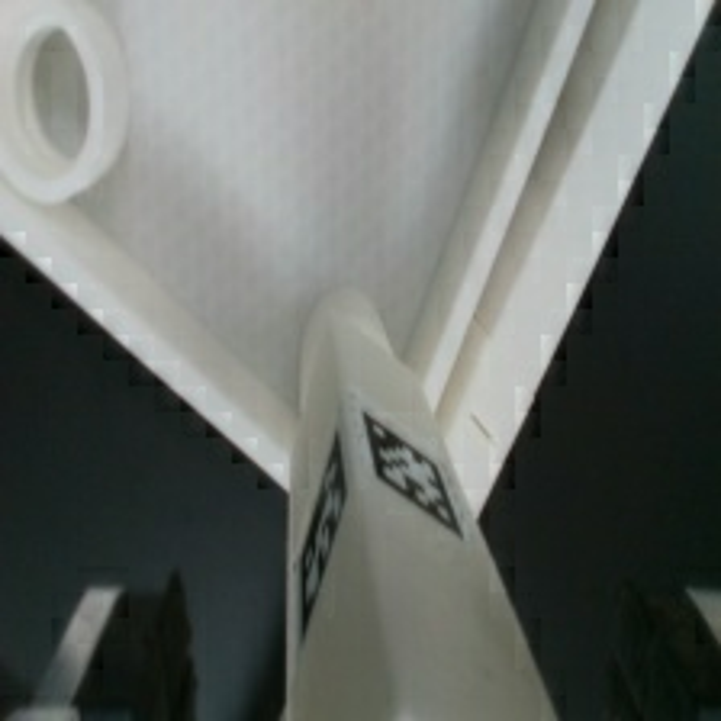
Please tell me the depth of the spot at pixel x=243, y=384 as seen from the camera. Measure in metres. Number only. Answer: 0.175
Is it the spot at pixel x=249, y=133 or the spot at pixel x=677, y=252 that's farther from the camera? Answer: spot at pixel x=677, y=252
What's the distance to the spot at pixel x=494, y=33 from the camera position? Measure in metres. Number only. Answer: 0.177
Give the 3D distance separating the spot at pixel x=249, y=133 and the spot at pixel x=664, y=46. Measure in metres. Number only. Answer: 0.132
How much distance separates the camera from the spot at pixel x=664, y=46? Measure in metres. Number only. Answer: 0.156
